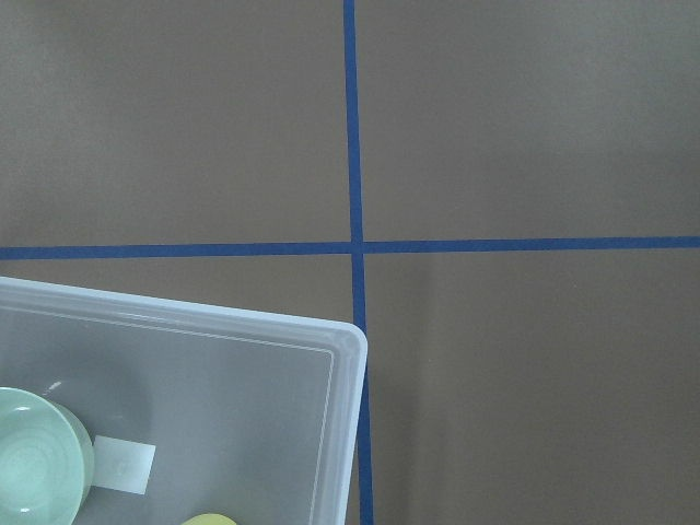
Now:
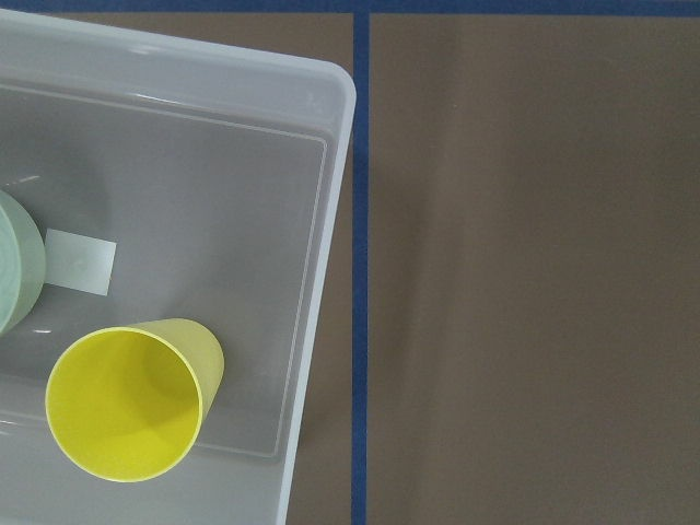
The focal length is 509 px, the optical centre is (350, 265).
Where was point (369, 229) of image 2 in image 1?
[371, 423]
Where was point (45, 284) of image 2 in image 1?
[92, 487]
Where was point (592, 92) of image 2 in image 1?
[536, 307]
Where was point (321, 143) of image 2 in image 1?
[328, 354]
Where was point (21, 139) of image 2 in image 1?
[79, 359]
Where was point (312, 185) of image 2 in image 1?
[322, 388]
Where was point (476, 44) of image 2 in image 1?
[445, 274]
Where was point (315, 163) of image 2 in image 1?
[325, 370]
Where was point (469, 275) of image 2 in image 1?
[456, 459]
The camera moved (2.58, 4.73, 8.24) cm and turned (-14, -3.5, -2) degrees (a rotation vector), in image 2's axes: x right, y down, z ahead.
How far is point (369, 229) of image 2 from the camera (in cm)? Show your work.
Match in image 1: (371, 423)
Lens distortion: small
With the camera's turn undone = (371, 423) rotated by (14, 3.5, 2) degrees = (398, 295)
Shift in y = 295 - 229 = 66 px
Pixels from centre = 295 - 265 = 30 px
Depth = (focal length * move down - pixels from centre * move ahead) / shift = (509 * 4.73 - 30 * 8.24) / 66 = (2407.57 - 247.2) / 66 = 2160.37 / 66 = 32.7 cm
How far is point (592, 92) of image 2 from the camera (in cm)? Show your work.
Match in image 1: (536, 307)
Lens distortion: small
With the camera's turn undone = (536, 307) rotated by (14, 3.5, 2) degrees = (575, 189)
Shift in y = 189 - 92 = 97 px
Pixels from centre = 189 - 265 = -76 px
Depth = (focal length * move down - pixels from centre * move ahead) / shift = (509 * 4.73 - (-76) * 8.24) / 97 = (2407.57 - (-626.24)) / 97 = 3033.81 / 97 = 31.3 cm
